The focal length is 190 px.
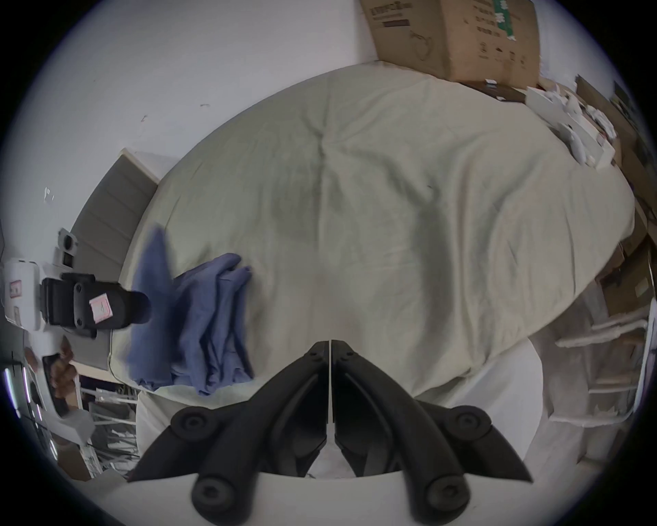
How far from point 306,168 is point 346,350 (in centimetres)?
28.0

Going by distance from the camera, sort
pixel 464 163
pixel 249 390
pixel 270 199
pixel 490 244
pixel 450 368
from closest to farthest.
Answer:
pixel 450 368 → pixel 490 244 → pixel 249 390 → pixel 464 163 → pixel 270 199

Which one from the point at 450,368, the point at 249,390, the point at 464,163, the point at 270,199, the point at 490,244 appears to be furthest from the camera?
the point at 270,199

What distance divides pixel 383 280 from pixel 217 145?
2.560ft

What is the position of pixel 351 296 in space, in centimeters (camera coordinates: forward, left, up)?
(18.1, -2.2, -3.1)

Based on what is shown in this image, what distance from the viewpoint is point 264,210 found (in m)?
0.277

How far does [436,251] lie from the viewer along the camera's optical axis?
0.167 m

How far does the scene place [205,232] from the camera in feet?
1.041

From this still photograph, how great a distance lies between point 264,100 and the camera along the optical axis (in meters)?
0.704

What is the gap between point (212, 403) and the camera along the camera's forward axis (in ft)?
0.594

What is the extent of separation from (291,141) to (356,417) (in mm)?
436

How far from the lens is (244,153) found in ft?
1.353

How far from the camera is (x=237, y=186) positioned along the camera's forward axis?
13.50 inches

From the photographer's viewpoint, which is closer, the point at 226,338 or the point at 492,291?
the point at 492,291

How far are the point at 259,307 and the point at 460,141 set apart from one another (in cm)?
37.0

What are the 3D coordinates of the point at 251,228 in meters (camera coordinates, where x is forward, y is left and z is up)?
(0.271, 0.114, 0.052)

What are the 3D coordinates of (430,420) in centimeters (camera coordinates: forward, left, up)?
(4.1, -3.2, -4.8)

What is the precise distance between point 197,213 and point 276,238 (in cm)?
27.0

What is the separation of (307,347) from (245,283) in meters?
0.112

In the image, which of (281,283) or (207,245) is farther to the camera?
(207,245)

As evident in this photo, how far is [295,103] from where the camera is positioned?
19.25 inches

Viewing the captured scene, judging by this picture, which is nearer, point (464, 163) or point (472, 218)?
point (472, 218)

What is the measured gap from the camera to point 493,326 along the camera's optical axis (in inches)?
4.90
